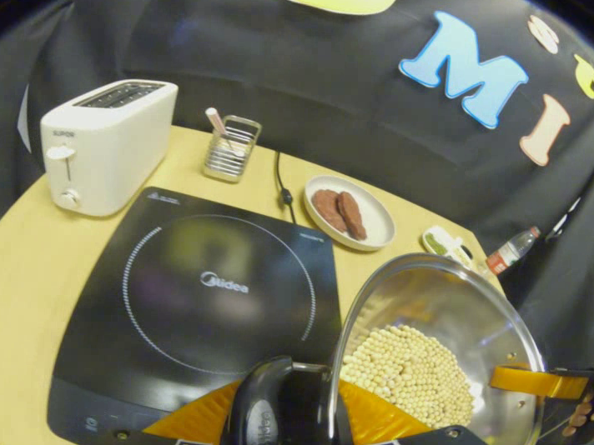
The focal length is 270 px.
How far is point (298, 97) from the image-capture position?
59.6 centimetres

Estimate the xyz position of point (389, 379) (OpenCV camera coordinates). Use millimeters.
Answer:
(77, 141, 170)

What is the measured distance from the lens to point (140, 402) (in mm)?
140

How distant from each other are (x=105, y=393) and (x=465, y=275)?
0.35 metres

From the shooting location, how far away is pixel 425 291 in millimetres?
219

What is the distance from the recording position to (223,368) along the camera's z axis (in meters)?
0.20

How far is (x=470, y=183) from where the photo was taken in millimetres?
768

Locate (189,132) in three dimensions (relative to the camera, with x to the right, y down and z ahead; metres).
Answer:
(-0.267, -0.269, 0.605)

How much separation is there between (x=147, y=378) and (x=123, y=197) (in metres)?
0.29

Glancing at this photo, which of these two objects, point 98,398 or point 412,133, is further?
point 412,133

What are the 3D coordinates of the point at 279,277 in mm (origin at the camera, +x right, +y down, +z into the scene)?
(-20, 73, 307)

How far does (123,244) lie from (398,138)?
706 millimetres

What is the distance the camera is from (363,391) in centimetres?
10.3

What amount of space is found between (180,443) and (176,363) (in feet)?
0.52

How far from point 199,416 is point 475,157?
94.1cm

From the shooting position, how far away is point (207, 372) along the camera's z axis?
19.0cm

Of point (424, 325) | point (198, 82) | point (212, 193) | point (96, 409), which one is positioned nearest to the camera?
point (96, 409)

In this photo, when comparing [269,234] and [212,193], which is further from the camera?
[212,193]

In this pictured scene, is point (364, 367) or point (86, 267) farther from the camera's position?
point (86, 267)

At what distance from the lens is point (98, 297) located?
0.19 meters

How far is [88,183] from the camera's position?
26.6cm

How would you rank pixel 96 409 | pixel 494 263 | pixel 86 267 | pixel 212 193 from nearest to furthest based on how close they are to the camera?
pixel 96 409 → pixel 86 267 → pixel 212 193 → pixel 494 263

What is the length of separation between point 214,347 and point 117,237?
17.7cm
